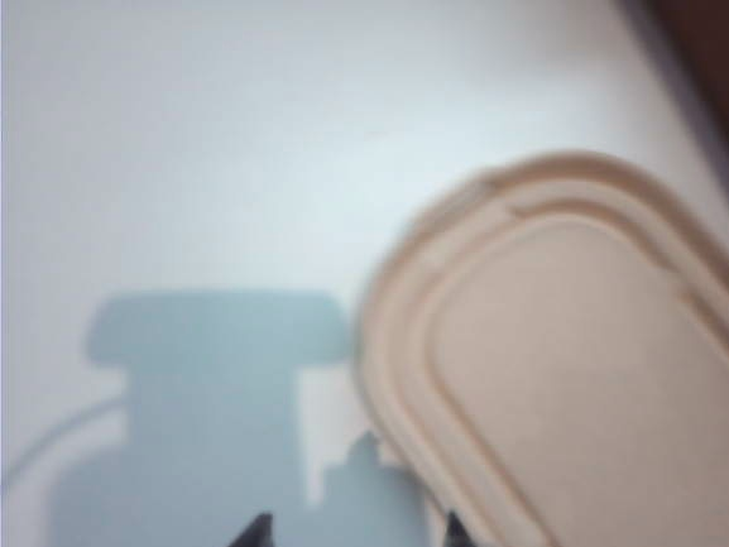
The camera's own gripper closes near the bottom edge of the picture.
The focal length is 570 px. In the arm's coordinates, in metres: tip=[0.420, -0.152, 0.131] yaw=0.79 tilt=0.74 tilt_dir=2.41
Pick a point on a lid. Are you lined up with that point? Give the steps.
Lid: pixel (583, 378)
Going straight down, the gripper lands at: (396, 490)
Offset right in the image ≈ 0.060 m
Offset up in the image ≈ 0.037 m
Image right, in the arm's axes = (cos(yaw), sin(yaw)) = (cos(0.79), sin(0.79)) = (0.704, 0.710)
Image up, in the arm's axes = (-sin(yaw), cos(yaw)) = (-0.710, 0.704)
Move = offset right × image right + offset up × image up = 0.060 × (0.704, 0.710) + 0.037 × (-0.710, 0.704) = (0.016, 0.069) m
New position = tip + move = (0.420, -0.152) + (0.016, 0.069) = (0.436, -0.083) m
Distance to move = √(0.016² + 0.069²) = 0.071 m
Lined up (within 0.02 m)? 0.071 ≥ 0.02, so no
